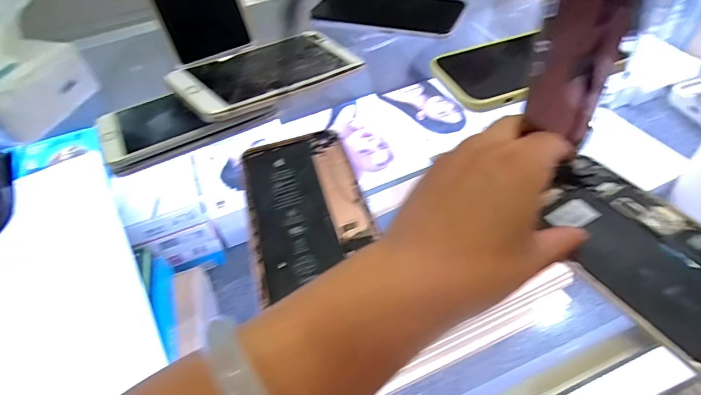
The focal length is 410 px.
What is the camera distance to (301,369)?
13.8cm

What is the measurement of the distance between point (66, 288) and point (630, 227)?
2.164 feet

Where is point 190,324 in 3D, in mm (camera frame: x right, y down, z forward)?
(-179, 143, 461)

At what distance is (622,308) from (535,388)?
0.190ft

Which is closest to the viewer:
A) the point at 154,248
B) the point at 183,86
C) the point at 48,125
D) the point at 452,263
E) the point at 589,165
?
the point at 452,263

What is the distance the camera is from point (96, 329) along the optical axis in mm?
590

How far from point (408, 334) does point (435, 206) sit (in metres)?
0.06

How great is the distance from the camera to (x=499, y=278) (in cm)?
17.0

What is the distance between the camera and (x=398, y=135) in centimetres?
64.2

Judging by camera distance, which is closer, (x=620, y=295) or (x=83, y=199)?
(x=620, y=295)

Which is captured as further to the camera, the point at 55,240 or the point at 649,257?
the point at 55,240

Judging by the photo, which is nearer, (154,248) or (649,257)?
(649,257)

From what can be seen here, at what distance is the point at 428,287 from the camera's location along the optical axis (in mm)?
157

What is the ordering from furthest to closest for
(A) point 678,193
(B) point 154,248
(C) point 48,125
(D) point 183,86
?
(A) point 678,193 → (B) point 154,248 → (C) point 48,125 → (D) point 183,86

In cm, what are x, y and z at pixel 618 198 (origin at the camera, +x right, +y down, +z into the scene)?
(16.0, 0.0, 24.5)

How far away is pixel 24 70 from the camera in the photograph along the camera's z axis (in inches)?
12.99

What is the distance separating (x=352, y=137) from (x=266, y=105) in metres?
0.34

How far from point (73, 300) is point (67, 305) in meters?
0.01

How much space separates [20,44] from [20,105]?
0.06m

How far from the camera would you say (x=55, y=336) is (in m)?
0.54

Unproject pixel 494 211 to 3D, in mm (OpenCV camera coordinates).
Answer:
(59, 6, 167)

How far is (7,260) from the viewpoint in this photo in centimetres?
51.2

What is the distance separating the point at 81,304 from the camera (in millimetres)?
584
